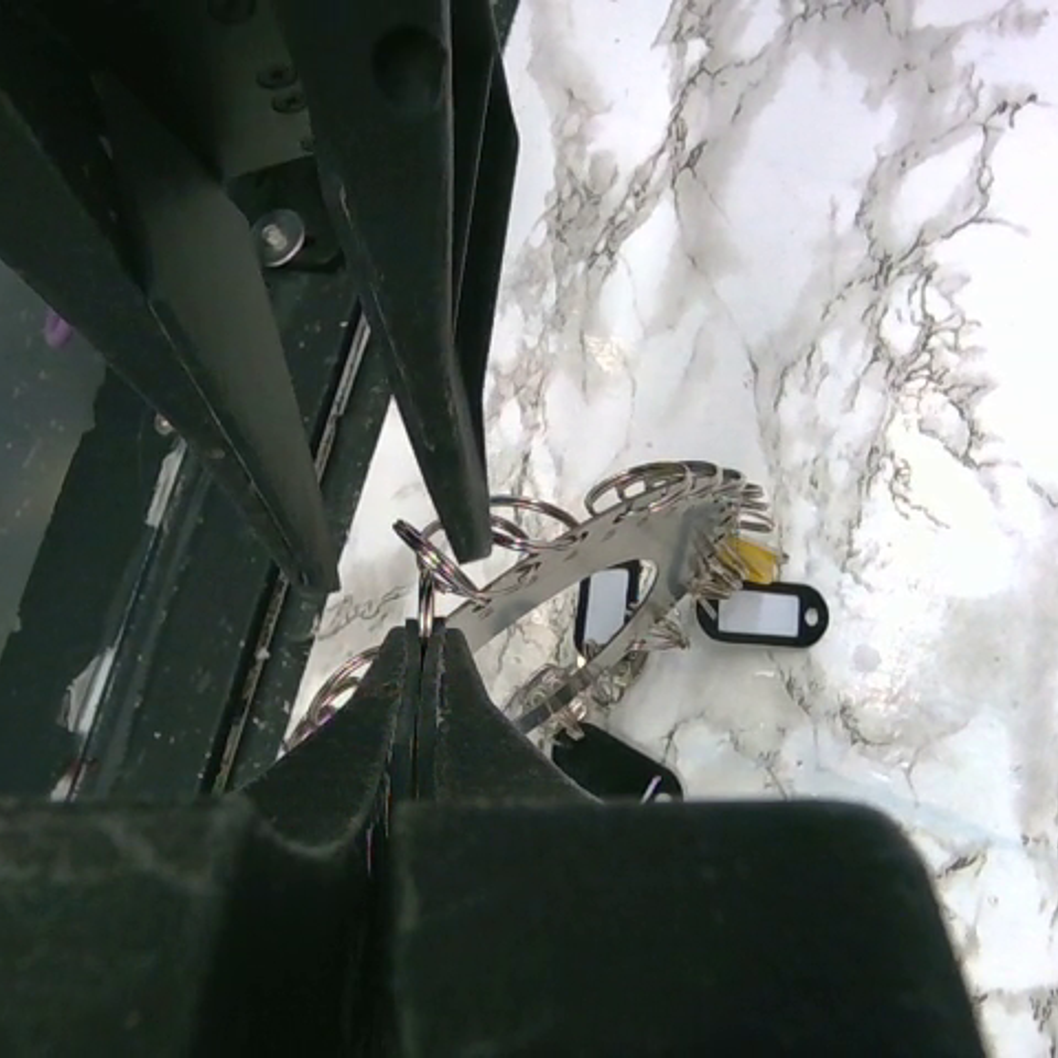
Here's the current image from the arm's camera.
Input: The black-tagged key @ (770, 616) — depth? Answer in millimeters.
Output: 298
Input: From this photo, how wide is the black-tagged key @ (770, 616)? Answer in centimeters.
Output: 2.0
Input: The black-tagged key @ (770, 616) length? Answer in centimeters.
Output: 4.4
